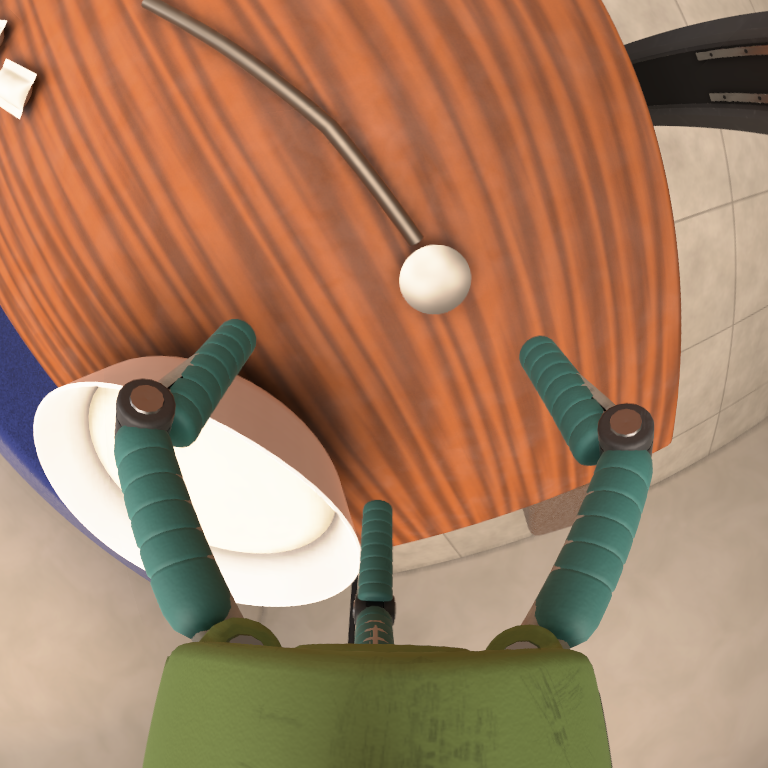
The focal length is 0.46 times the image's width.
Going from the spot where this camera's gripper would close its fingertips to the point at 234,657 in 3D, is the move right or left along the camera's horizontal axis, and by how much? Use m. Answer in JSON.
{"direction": "left", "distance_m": 0.018}

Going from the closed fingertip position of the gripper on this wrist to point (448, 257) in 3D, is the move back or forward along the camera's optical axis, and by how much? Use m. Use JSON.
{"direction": "forward", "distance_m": 0.176}

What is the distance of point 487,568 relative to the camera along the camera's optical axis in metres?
1.926

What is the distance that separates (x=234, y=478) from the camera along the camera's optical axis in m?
0.368

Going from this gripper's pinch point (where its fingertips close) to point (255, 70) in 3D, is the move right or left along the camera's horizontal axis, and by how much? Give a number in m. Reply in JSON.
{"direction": "left", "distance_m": 0.109}

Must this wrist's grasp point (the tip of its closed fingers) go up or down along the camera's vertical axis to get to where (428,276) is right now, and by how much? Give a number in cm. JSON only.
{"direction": "up", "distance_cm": 10.8}

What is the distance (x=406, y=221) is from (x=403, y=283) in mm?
58

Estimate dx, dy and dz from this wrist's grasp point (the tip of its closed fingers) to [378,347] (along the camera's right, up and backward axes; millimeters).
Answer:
(-6, 49, -250)

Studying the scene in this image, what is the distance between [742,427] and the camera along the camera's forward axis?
58.23 inches

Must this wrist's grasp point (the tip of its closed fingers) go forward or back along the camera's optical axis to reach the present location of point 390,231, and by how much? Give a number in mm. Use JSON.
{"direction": "forward", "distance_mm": 180}

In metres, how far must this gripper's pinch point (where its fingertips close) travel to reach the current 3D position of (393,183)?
0.243

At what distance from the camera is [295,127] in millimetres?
251

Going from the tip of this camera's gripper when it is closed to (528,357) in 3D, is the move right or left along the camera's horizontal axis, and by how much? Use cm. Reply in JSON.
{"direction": "right", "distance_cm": 4.5}

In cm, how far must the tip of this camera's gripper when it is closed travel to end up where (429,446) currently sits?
34.7

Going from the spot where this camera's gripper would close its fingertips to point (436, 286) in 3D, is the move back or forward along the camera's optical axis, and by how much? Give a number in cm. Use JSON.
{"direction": "forward", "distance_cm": 18.9}

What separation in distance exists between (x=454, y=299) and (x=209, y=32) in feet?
1.155

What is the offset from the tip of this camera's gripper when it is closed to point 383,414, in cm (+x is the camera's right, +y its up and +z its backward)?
(-0.1, -2.7, -30.3)

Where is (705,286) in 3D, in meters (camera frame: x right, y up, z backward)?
(1.333, 0.404, -1.013)

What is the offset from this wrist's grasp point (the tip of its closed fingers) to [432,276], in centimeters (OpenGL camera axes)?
(4.4, 10.8, -18.4)
